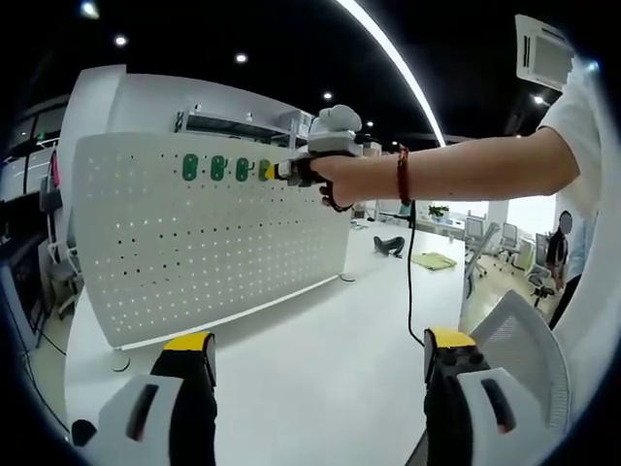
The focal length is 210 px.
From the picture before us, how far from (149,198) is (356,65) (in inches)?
128.46

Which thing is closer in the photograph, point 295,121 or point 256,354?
point 256,354

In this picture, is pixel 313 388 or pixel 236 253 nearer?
pixel 313 388

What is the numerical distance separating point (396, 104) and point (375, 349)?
4416 millimetres

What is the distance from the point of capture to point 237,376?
0.257m

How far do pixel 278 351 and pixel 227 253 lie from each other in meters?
0.210

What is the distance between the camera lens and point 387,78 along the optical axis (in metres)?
2.384

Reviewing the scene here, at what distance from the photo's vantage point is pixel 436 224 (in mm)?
3028

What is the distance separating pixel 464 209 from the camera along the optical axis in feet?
14.621

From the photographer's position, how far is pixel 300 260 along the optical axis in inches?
21.03

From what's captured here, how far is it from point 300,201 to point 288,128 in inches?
110.50

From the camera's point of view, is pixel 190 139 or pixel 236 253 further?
pixel 236 253

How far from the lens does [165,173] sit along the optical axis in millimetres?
246

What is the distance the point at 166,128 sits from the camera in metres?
1.764

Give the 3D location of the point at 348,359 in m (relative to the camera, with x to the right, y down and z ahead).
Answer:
(0.061, 0.222, 0.325)

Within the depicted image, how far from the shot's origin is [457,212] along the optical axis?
180.78 inches

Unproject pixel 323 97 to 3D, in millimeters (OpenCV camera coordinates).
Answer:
(155, -2710, 3297)
